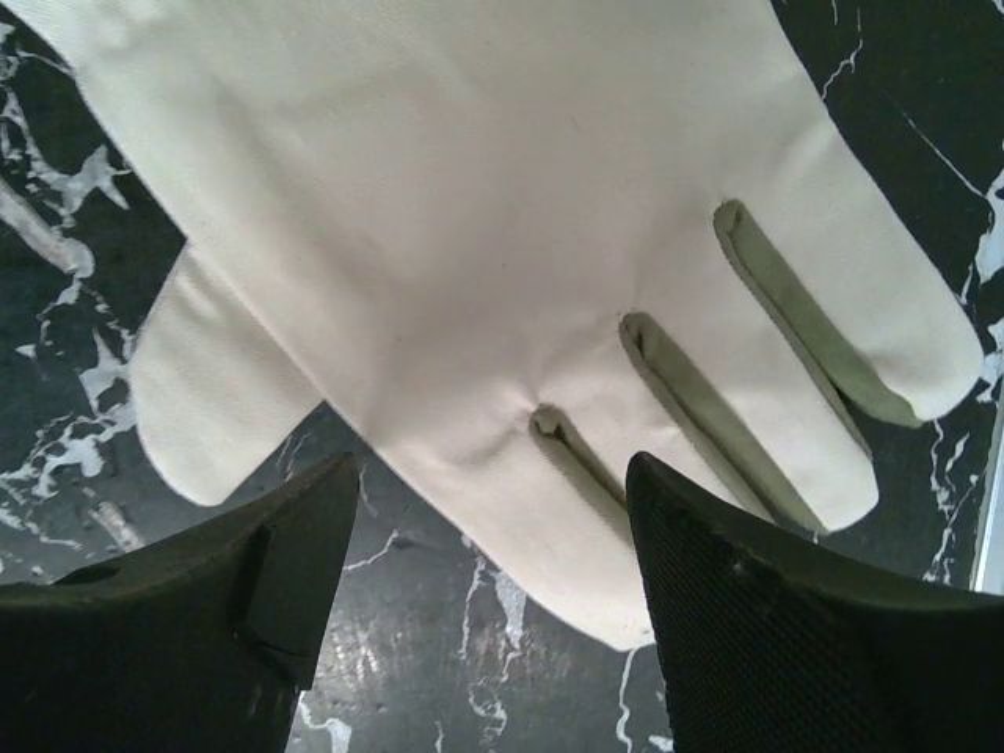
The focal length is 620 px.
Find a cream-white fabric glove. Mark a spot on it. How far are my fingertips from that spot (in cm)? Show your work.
Where the fingertips would meet: at (492, 464), depth ≈ 14.9 cm
Cream-white fabric glove: at (556, 239), depth ≈ 15.0 cm
Ahead = object depth - fingertip depth = 15.0 - 14.9 = 0.1 cm
Right of the fingertips ≈ 1.5 cm
Down from the fingertips ≈ -5.5 cm
Straight-line distance = √(ahead² + right² + down²) = √(0.1² + 1.5² + (-5.5)²) = 5.7 cm
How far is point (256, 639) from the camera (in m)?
0.09
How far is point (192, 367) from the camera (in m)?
0.15
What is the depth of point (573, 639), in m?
0.19
